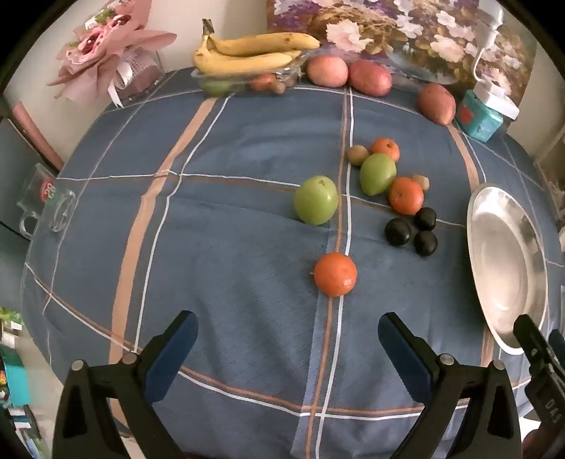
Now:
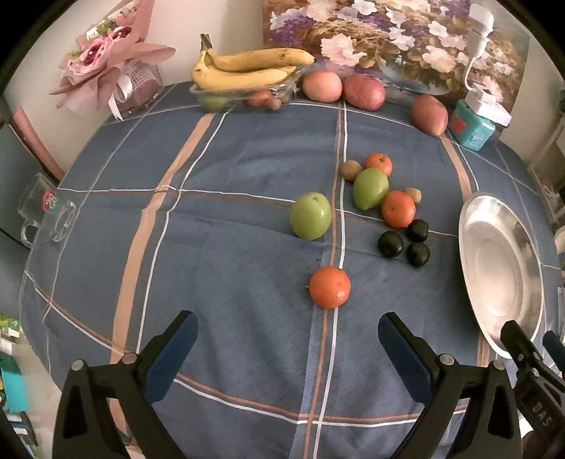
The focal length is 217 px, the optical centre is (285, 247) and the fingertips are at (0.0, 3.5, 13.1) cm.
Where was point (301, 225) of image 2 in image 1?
[306, 210]
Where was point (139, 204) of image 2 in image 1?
[138, 190]
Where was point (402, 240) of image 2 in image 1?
[409, 228]
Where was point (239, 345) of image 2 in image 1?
[240, 335]
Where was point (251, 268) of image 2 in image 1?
[253, 255]
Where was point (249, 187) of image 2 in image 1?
[251, 171]
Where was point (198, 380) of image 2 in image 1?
[199, 371]
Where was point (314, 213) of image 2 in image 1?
[320, 198]
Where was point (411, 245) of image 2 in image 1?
[419, 233]
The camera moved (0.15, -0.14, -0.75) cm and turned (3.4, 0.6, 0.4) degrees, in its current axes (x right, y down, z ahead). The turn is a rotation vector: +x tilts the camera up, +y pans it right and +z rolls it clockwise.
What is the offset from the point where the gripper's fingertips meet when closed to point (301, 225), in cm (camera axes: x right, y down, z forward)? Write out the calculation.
Same point in image 1: (306, 210)
Lens distortion: small
With the camera's turn undone = (306, 210) rotated by (-3.4, -0.6, -0.4) degrees = (303, 223)
Shift in x = 303 - 301 = 2 px, too small to triangulate
Depth: about 18.9 cm
Right of the camera = (x - centre x) * depth / focal length = (301 - 285) * 18.9 / 217 = 1.4 cm
Down from the camera = (y - centre y) * depth / focal length = (225 - 247) * 18.9 / 217 = -1.9 cm
Offset = (right, down, depth) - fingertips = (1.4, -1.9, 18.9) - (0.0, 3.5, 13.1) = (1.4, -5.4, 5.8) cm
Between the fingers? no
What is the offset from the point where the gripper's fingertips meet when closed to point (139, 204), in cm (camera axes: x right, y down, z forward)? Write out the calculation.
Same point in image 1: (138, 190)
Lens distortion: too large to triangulate
Depth: about 24.1 cm
Right of the camera: about -19.8 cm
Down from the camera: about -5.9 cm
Offset = (right, down, depth) - fingertips = (-19.8, -5.9, 24.1) - (0.0, 3.5, 13.1) = (-19.8, -9.4, 11.0) cm
Between the fingers? no
